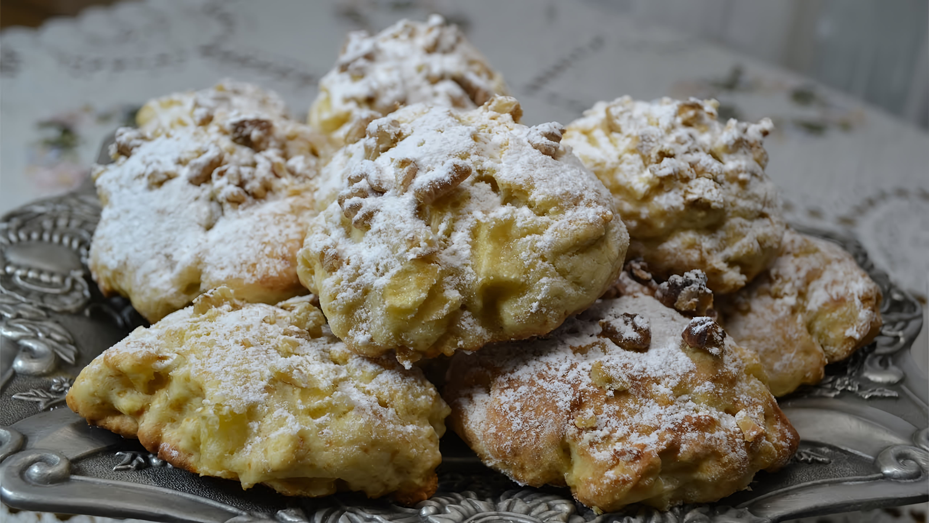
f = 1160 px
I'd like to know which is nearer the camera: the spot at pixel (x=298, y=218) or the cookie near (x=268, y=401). The cookie near (x=268, y=401) is nearer the lens.
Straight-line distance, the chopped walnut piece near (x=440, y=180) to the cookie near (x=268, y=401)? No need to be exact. It's about 2 inches.
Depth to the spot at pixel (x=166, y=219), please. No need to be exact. I'd say 11 inches.
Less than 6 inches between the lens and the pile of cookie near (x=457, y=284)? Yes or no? no
